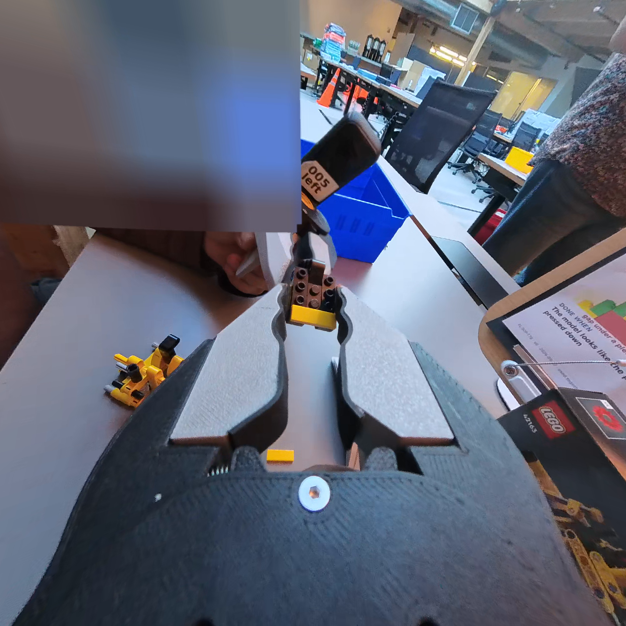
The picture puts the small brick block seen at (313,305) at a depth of 136 mm.
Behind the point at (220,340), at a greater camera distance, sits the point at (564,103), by 4554 mm.
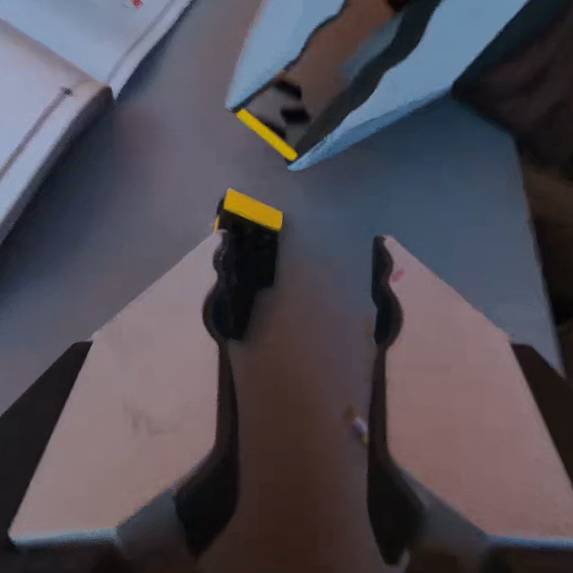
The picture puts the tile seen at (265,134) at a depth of 170 mm.
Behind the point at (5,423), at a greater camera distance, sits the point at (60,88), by 72 mm.
